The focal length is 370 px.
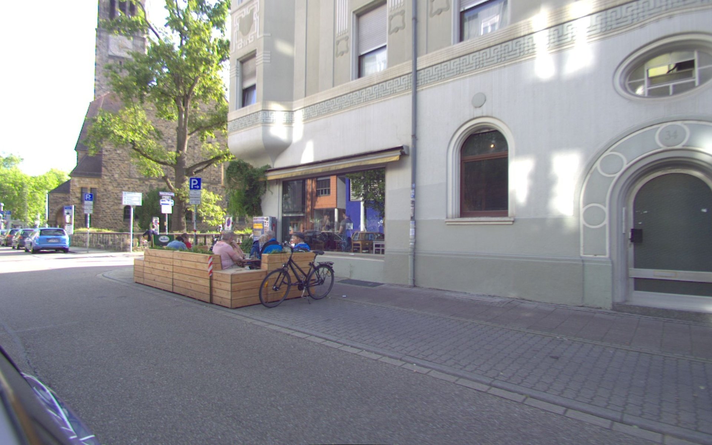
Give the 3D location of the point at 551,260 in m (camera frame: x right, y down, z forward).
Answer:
(3.72, 0.70, 6.85)

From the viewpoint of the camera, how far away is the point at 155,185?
3982 cm

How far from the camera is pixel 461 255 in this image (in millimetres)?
7994

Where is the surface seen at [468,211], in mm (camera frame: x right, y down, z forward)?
(2673, -215, 8348)

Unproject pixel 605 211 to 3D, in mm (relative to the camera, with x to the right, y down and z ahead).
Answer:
(4371, -153, 6350)

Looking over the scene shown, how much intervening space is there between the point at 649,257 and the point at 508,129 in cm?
329

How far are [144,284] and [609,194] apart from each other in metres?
10.3

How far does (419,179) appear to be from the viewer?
8785 mm

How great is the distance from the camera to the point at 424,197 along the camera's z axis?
8.73 metres

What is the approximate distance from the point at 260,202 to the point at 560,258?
31.1ft

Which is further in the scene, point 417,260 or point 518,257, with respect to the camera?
point 417,260

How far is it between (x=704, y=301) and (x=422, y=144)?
225 inches

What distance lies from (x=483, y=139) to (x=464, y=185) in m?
2.41

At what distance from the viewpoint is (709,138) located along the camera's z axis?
5.53 meters

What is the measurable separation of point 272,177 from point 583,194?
28.8 feet

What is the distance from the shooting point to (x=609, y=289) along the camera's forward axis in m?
6.28

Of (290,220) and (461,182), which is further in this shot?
(290,220)

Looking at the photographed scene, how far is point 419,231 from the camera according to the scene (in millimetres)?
8703

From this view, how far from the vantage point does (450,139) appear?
8310mm

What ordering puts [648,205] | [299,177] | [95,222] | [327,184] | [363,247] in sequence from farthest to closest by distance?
[95,222] → [327,184] → [299,177] → [363,247] → [648,205]

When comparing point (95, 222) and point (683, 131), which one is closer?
point (683, 131)

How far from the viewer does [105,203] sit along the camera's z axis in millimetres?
37823

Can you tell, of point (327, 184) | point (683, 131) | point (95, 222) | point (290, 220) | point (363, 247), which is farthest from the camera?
point (95, 222)
